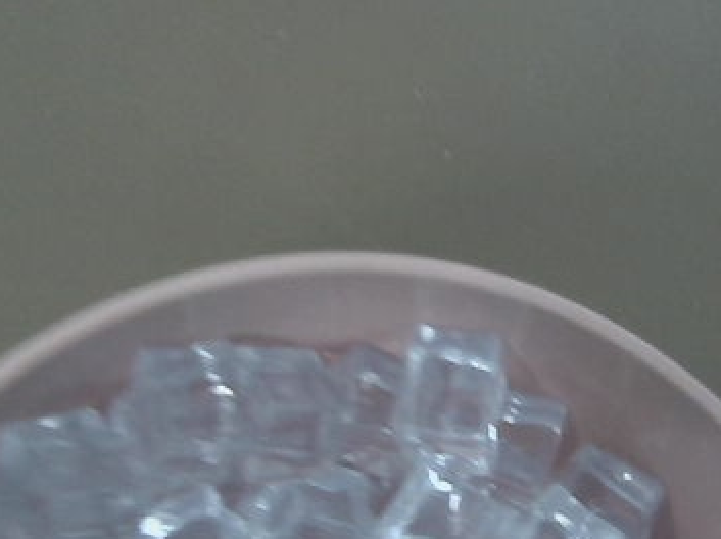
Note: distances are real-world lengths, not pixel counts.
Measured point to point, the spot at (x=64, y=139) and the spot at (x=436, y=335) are 136 mm apart.
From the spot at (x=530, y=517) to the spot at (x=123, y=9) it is 187 mm.
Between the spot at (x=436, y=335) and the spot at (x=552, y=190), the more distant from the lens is the spot at (x=552, y=190).
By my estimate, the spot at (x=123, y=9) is 286 mm from the camera.
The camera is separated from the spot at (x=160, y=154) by 279 mm.
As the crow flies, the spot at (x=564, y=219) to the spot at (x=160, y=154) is 119 mm.
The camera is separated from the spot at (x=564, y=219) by 281 mm.
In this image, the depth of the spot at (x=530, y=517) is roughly 200 mm.
